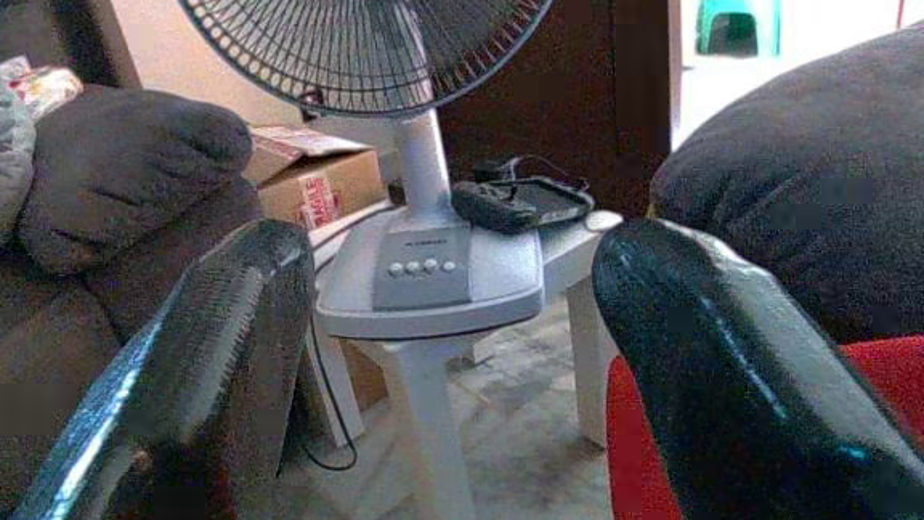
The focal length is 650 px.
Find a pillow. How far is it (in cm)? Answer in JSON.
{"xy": [98, 196], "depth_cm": 72.0}
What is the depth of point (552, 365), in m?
1.095
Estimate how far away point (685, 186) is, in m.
0.423
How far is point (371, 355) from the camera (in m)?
0.714
